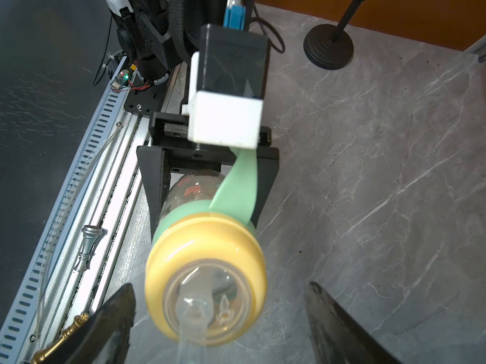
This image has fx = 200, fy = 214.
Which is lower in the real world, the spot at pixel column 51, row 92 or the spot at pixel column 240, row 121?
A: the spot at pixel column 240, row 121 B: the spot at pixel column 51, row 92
B
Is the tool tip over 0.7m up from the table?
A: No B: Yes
A
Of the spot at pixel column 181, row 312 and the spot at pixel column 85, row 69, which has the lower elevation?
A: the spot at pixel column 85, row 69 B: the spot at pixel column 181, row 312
A
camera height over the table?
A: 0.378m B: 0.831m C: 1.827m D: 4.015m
A
